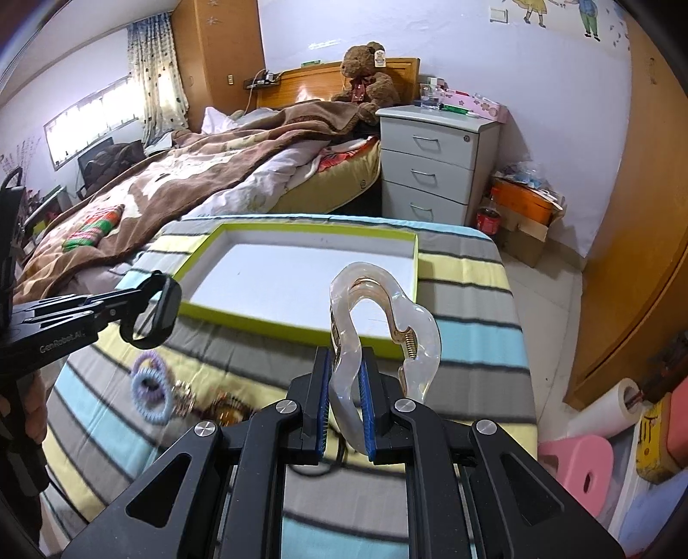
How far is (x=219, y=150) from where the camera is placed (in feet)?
3.611

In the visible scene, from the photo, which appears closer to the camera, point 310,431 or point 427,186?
point 310,431

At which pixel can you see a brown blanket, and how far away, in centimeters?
[180, 181], 75.4 centimeters

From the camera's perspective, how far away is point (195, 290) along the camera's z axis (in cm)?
30.4

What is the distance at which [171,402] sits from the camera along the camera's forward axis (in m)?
0.191

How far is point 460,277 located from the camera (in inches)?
11.43

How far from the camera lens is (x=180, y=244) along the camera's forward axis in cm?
39.4

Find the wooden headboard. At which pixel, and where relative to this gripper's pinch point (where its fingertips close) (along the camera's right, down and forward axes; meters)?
[300,81], offset (-0.289, -1.478, 1.286)

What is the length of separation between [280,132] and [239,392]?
1.059m

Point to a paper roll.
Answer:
[612,406]

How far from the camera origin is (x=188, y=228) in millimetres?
432

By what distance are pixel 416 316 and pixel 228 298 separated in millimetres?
239

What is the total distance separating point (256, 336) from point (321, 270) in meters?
0.111

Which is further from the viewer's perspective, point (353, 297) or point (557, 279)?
point (557, 279)

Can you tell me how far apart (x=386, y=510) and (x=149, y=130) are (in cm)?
297.7

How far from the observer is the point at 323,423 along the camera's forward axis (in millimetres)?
71

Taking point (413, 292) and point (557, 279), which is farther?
point (557, 279)

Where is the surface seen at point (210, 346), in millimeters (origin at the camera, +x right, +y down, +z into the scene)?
(-137, 60, 247)

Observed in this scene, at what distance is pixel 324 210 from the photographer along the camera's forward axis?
0.940 m

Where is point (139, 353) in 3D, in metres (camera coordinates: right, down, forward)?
(-0.240, 0.077, 0.239)

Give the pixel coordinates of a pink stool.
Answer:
[578, 466]
